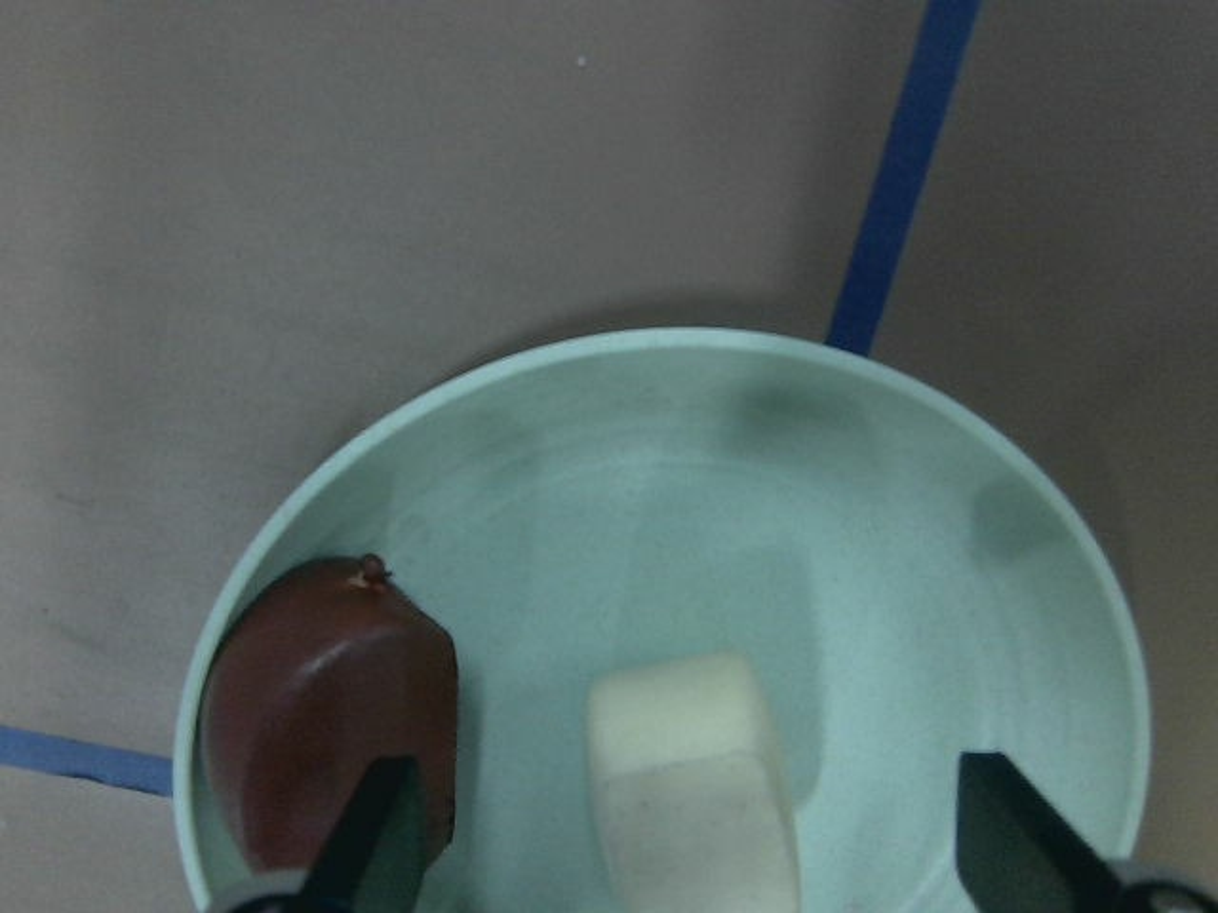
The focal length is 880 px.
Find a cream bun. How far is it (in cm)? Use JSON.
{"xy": [686, 771], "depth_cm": 15.9}
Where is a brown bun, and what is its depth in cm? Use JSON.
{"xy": [326, 714], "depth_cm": 15.3}
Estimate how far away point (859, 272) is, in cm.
17.9
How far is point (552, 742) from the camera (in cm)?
19.9
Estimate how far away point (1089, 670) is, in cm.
18.1
